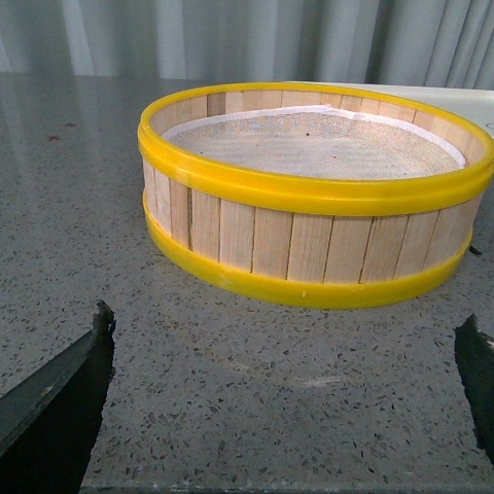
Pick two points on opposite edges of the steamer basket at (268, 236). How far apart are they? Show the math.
Real span ≈ 17.8 cm
Edge pixels: (144, 178), (476, 213)
Span in pixels = sqrt((476 - 144)^2 + (213 - 178)^2) = 334 px
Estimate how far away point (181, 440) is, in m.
0.141
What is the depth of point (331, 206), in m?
0.173
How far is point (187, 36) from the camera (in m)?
0.680
